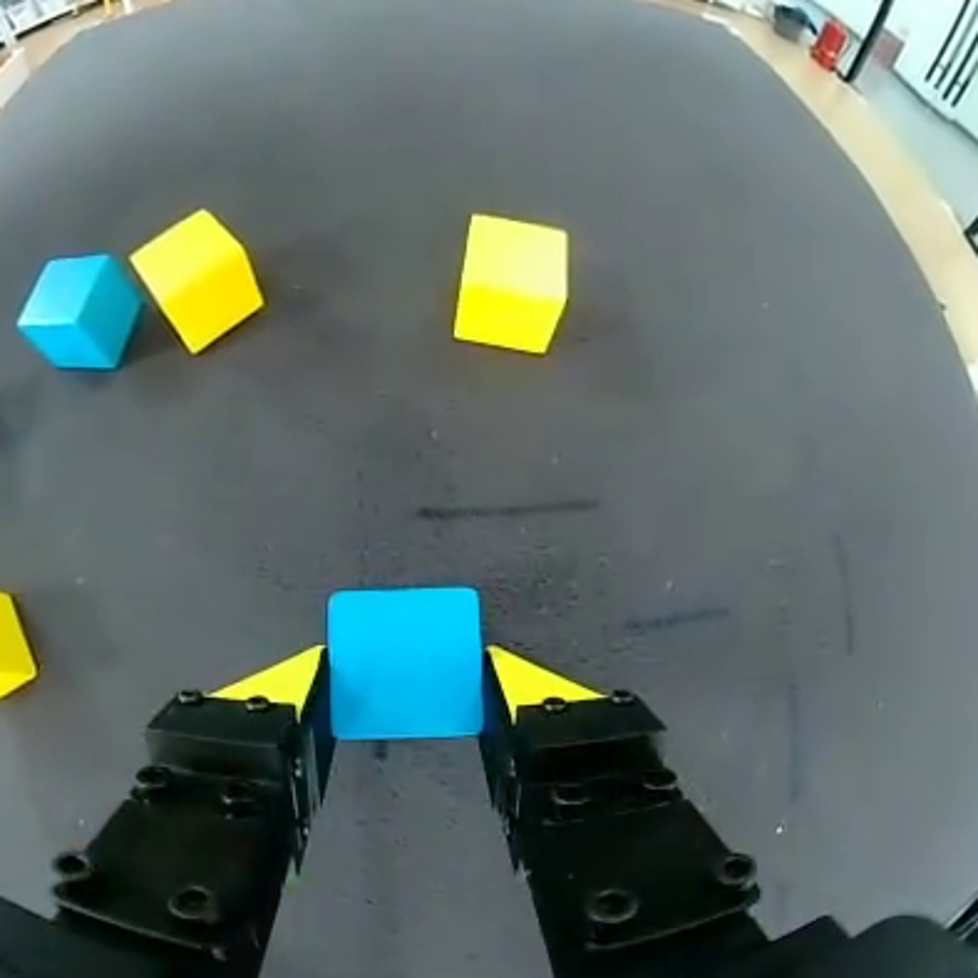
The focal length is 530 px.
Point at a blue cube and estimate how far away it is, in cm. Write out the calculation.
Location: (403, 663)
Opposite edges: (331, 665), (483, 661)
Size in pixels = √((483 − 331)² + (665 − 661)²) = 152 px
True size ≈ 3.0 cm
Depth = focal length × true size ÷ size in pixels = 530 × 3.0 ÷ 152 = 10.5 cm
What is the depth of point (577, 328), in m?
0.170
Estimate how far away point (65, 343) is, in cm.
14.4
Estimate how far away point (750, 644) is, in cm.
13.3
